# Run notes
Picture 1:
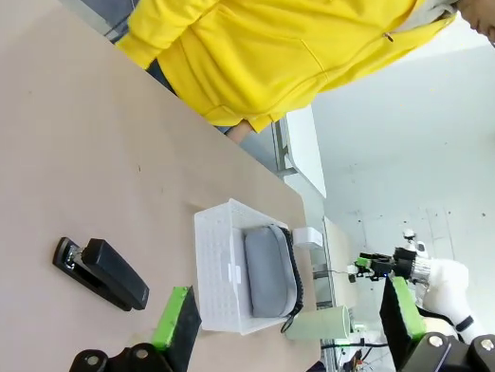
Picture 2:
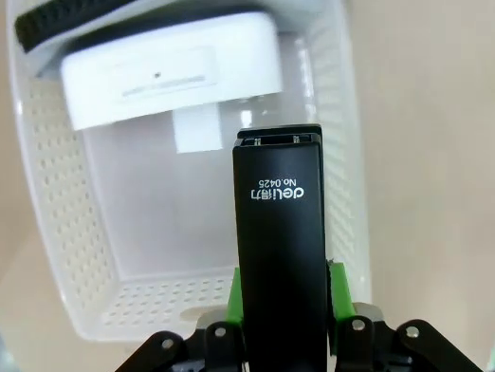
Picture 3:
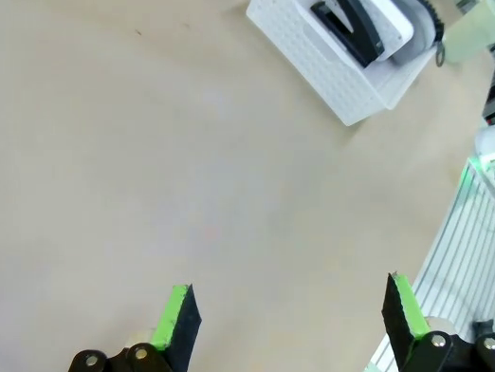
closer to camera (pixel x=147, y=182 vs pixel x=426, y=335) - pixel x=426, y=335
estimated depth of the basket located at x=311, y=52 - 14.5 in
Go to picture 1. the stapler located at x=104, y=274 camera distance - 12.1 in
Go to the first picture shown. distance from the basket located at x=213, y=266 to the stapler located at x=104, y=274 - 9.5 in
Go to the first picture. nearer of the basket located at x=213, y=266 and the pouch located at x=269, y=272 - the basket
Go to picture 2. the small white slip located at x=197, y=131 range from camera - 10.4 in
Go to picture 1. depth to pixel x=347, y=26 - 21.1 in
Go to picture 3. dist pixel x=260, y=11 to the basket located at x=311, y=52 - 3.2 in
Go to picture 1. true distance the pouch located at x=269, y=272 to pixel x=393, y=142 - 112.1 in
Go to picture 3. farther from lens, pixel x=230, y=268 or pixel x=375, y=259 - pixel x=375, y=259
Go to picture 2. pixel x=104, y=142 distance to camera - 10.5 in
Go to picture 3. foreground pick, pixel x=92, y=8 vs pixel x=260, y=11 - pixel x=92, y=8
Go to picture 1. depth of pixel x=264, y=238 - 26.8 in
